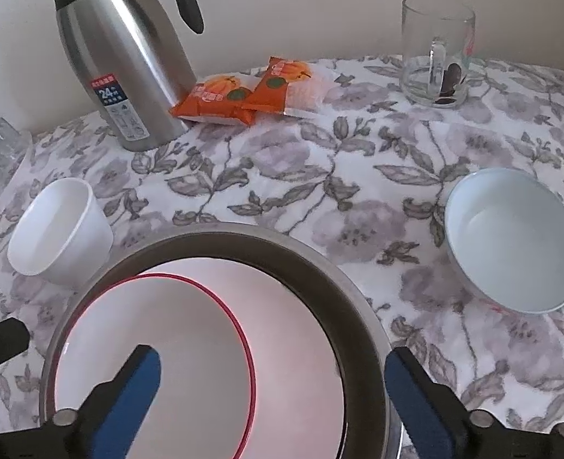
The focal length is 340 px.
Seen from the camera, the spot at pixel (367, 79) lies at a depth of 38.3cm.
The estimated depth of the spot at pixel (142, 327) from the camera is 16.7cm.
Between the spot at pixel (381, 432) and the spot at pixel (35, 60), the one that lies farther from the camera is the spot at pixel (35, 60).
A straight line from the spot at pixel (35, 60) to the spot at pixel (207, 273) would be 54.1cm long.
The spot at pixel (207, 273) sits 20.1cm from the camera.
